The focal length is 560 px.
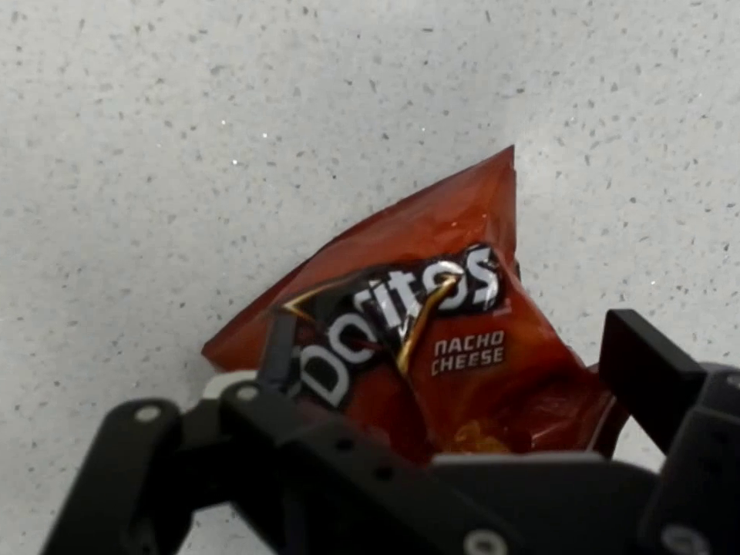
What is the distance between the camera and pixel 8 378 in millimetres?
219

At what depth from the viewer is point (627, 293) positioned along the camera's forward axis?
234 millimetres

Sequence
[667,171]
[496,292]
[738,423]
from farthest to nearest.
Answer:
[667,171], [496,292], [738,423]

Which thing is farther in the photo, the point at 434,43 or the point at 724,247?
the point at 724,247

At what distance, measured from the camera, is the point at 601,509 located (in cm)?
8.4

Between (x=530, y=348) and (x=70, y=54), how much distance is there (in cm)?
18.4

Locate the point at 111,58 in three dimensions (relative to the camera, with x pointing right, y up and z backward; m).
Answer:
(-0.091, 0.077, -0.192)

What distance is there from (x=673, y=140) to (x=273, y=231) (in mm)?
156

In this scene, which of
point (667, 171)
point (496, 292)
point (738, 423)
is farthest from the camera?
point (667, 171)

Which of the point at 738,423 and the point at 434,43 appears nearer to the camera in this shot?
the point at 738,423

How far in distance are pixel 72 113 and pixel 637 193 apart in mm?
213

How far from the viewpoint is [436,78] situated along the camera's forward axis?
204mm

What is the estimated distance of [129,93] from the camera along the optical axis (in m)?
0.20

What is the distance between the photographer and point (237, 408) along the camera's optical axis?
10.5 centimetres

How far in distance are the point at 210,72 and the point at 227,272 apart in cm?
7.4

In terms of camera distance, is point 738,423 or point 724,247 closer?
point 738,423

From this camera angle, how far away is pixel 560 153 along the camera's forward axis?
21.6 centimetres

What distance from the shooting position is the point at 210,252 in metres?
0.21

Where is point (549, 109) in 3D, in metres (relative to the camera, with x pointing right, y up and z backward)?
(0.067, 0.062, -0.211)

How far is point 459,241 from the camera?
0.576 ft

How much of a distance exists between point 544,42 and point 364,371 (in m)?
0.14

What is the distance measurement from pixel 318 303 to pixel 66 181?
0.11m

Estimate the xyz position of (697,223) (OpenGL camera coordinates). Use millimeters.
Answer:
(129, 22, -228)
